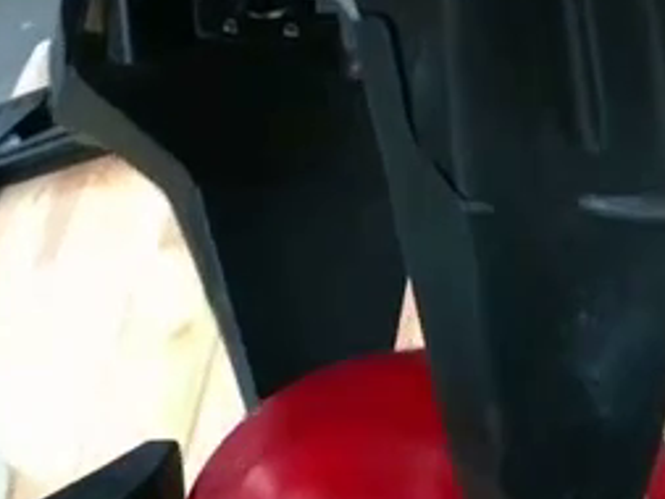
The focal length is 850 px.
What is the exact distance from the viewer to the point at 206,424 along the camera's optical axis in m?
0.406

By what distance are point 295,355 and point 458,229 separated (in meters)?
0.064

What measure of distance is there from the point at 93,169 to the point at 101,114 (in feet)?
1.633

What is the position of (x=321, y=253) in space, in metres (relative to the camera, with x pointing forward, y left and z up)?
(0.130, 0.001, -0.001)

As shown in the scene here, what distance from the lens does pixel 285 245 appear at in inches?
5.03

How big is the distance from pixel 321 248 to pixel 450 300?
0.065m

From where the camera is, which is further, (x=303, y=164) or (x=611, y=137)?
(x=303, y=164)

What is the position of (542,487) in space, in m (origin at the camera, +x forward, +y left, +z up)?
(0.067, -0.017, -0.019)

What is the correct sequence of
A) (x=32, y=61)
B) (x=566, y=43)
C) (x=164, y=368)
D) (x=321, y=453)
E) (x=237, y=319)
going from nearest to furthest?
(x=566, y=43), (x=321, y=453), (x=237, y=319), (x=164, y=368), (x=32, y=61)

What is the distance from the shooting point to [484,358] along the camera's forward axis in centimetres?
6.4

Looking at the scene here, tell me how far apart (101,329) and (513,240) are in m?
0.457

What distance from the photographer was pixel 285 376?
0.398 feet

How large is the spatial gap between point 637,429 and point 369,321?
0.210 ft

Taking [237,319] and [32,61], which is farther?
[32,61]

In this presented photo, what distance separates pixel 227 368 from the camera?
42.2cm

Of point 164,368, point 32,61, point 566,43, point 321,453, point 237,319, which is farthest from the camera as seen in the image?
point 32,61

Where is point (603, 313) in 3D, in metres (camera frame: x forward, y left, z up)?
(0.065, -0.021, -0.005)

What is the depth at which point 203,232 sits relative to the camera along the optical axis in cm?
12.6

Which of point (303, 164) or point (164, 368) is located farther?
point (164, 368)

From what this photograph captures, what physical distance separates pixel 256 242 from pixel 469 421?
0.064 m

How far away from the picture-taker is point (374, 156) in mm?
138

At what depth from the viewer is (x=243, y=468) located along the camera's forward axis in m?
0.085

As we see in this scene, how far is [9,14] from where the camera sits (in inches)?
136.53
